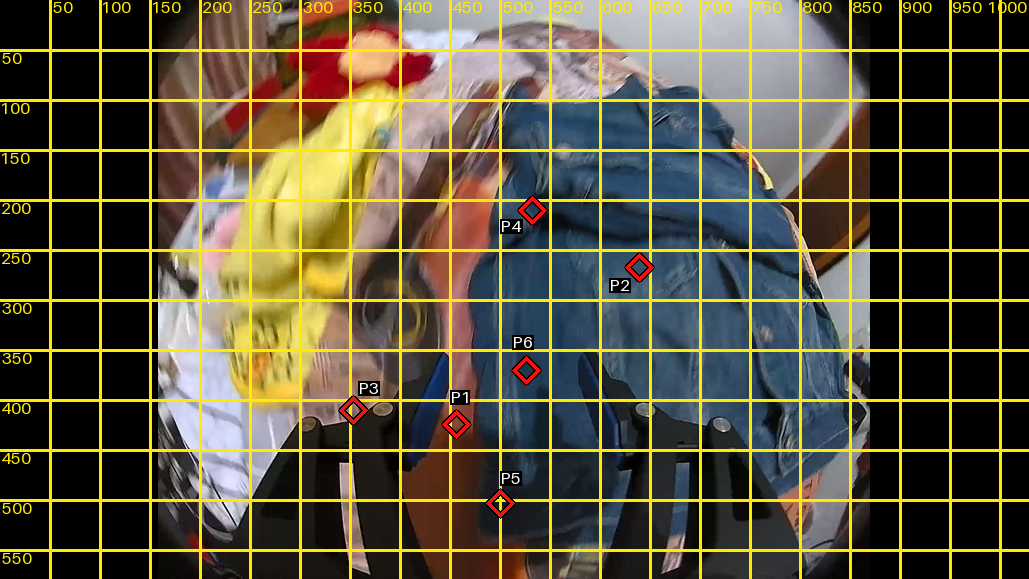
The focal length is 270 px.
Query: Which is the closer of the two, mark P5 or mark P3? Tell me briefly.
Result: Closer: mark P5
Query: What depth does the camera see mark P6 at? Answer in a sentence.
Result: The camera is 16.8 centimeters from mark P6.
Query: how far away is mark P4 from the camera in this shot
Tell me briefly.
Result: Around 22.2 centimeters.
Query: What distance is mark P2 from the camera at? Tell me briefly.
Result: Roughly 20.7 centimeters from the viewpoint.
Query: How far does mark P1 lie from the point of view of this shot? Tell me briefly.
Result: Maybe 16.8 centimeters.
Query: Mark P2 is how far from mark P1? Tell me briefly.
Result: Approximately 18.4 centimeters.
